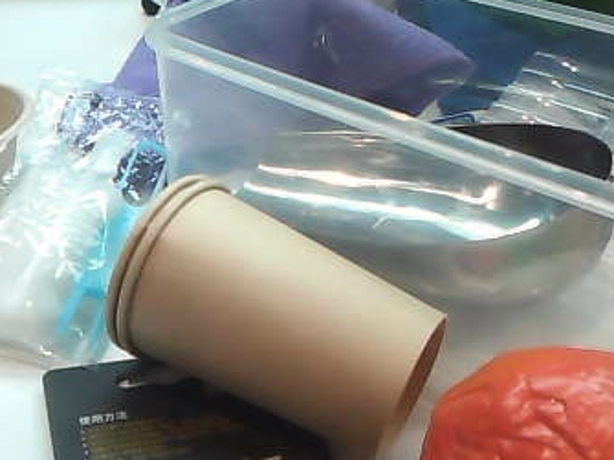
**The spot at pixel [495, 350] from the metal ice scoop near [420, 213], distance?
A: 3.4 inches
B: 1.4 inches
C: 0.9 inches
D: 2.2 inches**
D

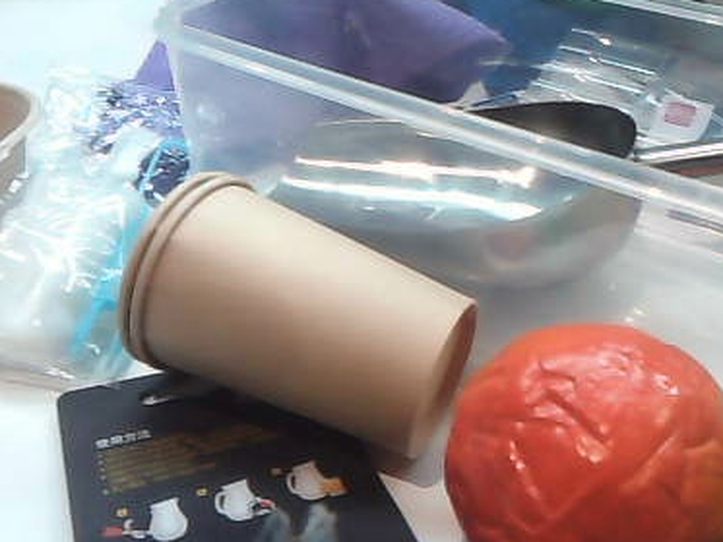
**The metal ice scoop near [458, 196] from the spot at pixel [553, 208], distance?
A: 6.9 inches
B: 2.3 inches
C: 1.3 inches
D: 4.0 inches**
C

